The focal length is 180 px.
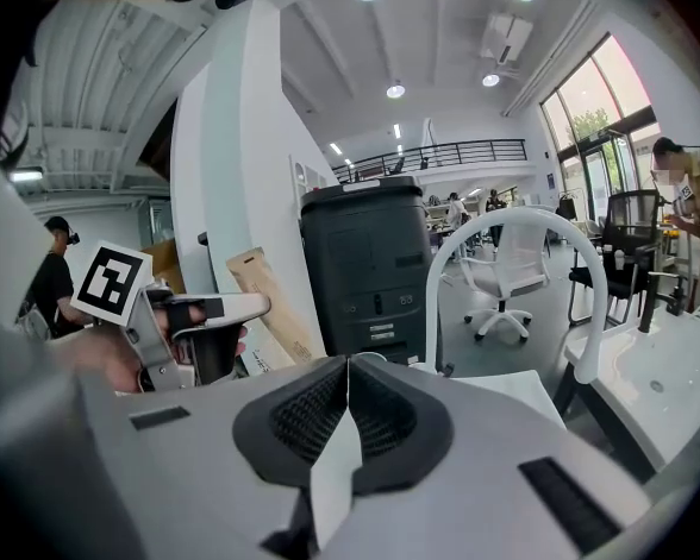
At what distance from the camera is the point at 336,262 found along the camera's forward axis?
0.676 meters

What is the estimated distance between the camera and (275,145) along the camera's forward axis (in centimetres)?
49.1

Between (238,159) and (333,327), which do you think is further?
(333,327)

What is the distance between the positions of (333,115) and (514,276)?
6020mm

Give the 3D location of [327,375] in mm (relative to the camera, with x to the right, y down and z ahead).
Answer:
(-11, 50, 88)

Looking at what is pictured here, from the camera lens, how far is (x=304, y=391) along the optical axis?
0.234ft

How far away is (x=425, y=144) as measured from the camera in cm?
454.1

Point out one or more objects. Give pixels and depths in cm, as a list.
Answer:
- pack (283, 325): 21.0 cm

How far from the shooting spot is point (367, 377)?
0.285 ft

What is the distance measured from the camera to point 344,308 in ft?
2.337

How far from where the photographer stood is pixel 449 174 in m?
4.409

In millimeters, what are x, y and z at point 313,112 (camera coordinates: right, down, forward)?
(-1067, -4833, 3945)

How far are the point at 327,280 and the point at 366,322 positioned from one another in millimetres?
231

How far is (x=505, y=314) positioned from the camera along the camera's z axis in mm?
1060

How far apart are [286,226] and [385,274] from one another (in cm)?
39.2

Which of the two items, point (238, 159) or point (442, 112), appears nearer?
point (238, 159)

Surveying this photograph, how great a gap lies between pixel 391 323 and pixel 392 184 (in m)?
0.530

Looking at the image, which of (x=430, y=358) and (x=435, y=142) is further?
(x=435, y=142)
